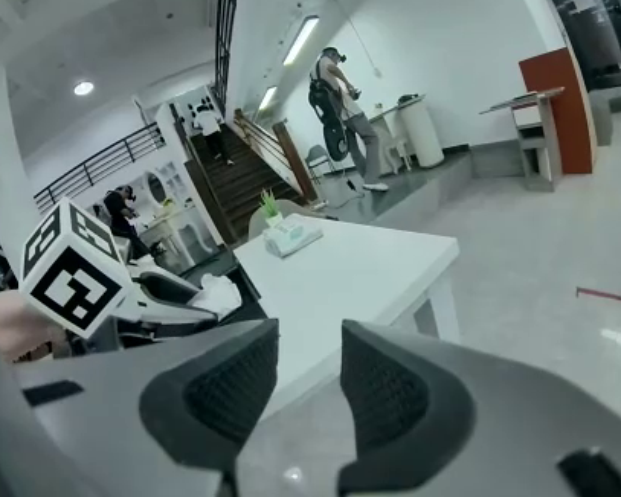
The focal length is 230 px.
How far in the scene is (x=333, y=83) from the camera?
1815 mm

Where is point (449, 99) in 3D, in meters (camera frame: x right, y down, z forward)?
(1.515, -1.542, 1.927)

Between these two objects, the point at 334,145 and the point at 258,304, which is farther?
the point at 334,145

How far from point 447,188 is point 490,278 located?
48.97 inches

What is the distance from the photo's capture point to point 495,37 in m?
1.14

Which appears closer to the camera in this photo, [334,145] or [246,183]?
[334,145]

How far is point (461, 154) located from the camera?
2122 mm

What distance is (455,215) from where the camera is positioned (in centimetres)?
175.3

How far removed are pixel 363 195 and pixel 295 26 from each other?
9.613 ft

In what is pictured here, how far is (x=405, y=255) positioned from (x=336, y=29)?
384.5cm

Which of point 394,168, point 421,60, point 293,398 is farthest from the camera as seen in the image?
point 394,168

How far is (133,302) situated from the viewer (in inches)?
7.25

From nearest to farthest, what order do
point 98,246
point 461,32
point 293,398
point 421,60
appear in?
1. point 98,246
2. point 293,398
3. point 461,32
4. point 421,60

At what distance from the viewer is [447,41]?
150.6 centimetres

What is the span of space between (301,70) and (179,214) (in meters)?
3.54

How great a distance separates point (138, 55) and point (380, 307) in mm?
7868

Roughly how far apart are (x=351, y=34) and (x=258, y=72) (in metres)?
2.09

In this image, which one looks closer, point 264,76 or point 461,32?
point 461,32

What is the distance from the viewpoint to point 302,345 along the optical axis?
0.25 meters

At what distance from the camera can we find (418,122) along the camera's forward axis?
2.07 meters

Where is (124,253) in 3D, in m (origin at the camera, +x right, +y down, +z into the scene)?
(-0.183, 0.011, 0.194)

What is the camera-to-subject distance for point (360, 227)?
462mm

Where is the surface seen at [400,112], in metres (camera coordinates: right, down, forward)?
(1.010, -1.477, 2.161)
